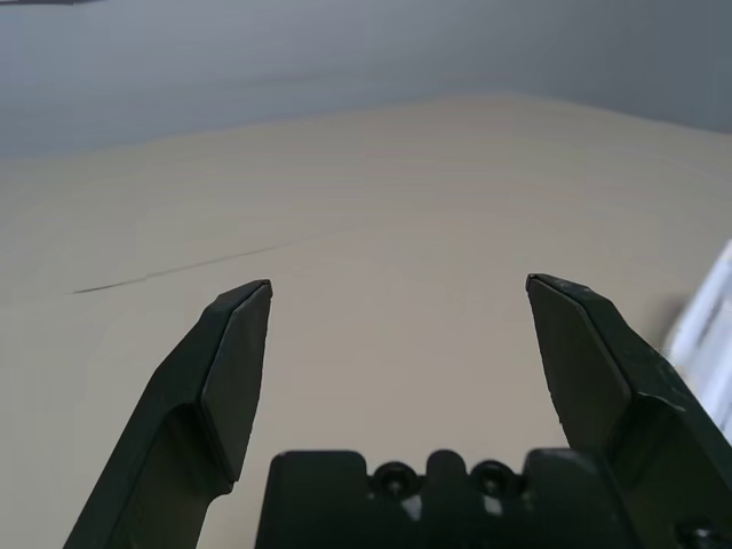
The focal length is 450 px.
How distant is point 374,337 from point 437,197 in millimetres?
279

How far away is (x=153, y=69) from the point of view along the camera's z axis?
833 millimetres

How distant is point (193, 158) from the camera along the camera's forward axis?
2.473 feet

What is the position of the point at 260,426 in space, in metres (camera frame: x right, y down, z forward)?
(-0.065, 0.093, 0.278)

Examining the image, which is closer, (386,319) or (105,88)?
(386,319)

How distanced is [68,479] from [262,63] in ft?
2.703

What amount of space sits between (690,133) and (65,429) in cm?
93.3

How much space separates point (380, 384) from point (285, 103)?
2.539 ft

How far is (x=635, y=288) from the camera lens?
38.7cm

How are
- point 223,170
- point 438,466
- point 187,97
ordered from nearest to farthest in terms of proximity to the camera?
1. point 438,466
2. point 223,170
3. point 187,97

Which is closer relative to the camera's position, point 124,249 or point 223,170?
point 124,249

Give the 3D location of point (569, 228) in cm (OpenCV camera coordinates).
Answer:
(21.9, -5.0, 48.6)

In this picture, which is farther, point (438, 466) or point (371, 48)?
point (371, 48)

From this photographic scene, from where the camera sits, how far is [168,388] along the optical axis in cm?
8.0

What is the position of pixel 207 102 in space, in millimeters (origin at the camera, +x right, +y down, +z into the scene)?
(-308, -336, 883)

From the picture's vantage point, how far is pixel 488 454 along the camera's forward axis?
25.5 cm

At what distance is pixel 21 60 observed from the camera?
2.539 feet

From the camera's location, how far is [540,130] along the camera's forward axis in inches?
31.71

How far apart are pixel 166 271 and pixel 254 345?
0.370 meters

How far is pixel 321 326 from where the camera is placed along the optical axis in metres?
0.359

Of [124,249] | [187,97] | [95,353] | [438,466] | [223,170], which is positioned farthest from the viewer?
[187,97]

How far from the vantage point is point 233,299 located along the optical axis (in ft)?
0.348

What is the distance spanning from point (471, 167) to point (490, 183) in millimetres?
69
